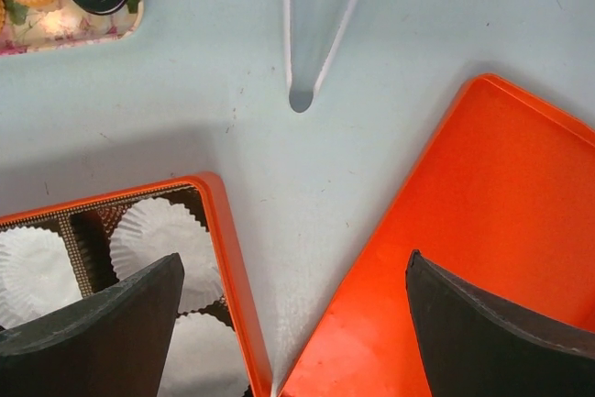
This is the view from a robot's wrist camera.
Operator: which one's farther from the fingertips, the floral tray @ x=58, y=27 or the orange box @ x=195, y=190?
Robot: floral tray
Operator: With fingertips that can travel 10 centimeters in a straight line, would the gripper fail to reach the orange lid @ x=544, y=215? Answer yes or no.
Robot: yes
